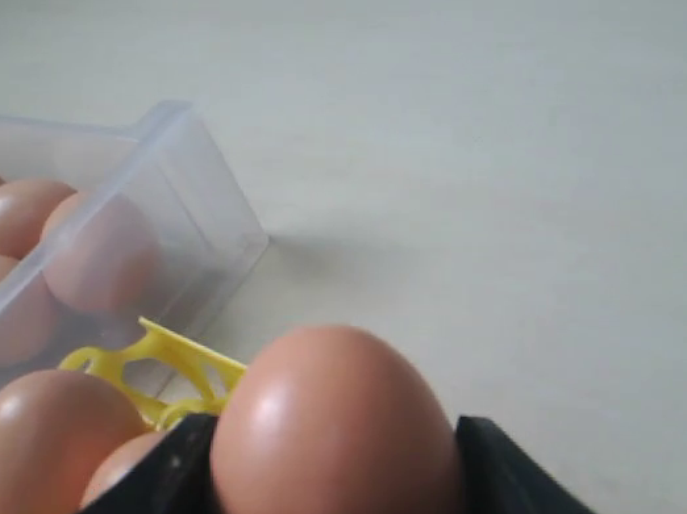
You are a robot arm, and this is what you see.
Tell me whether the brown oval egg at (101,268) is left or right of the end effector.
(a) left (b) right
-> (a) left
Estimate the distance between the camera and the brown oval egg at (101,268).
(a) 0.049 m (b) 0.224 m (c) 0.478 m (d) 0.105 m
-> (b) 0.224 m
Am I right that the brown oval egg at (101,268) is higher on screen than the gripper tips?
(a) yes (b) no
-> (a) yes
